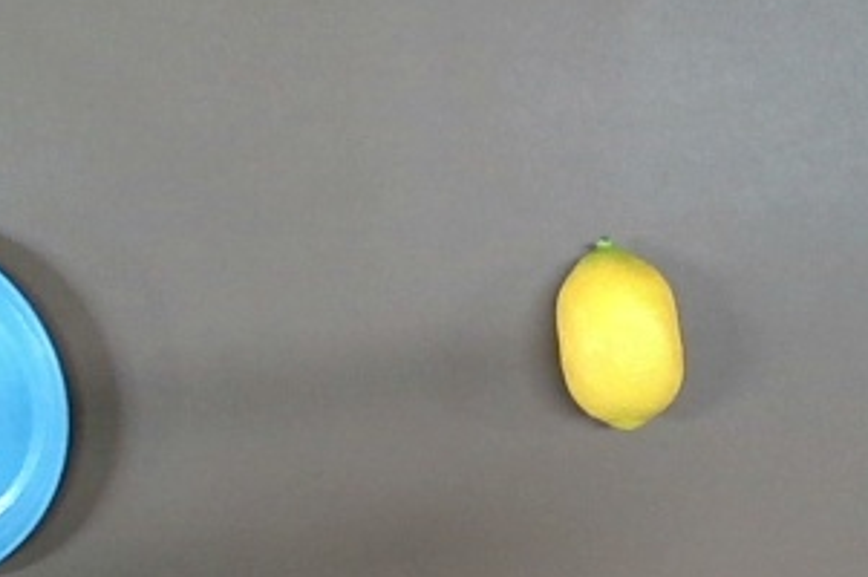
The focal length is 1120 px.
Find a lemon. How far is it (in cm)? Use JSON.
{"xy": [618, 336], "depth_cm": 52.6}
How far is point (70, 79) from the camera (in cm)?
57.3
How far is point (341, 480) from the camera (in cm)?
60.0
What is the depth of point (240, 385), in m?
0.595
